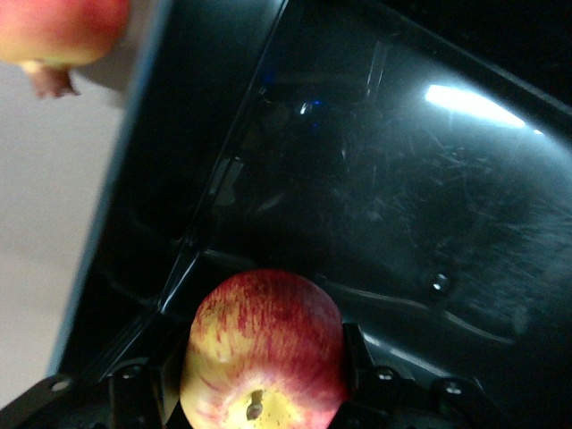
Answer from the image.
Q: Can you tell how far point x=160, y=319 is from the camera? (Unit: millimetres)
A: ~230 millimetres
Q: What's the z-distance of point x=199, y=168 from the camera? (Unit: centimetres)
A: ~17.8 centimetres
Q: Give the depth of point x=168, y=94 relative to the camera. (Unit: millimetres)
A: ~105 millimetres
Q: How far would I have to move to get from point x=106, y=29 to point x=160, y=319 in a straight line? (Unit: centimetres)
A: ~17.0 centimetres
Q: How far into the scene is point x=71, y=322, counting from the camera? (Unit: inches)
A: ~4.8 inches
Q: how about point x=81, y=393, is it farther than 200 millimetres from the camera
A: no
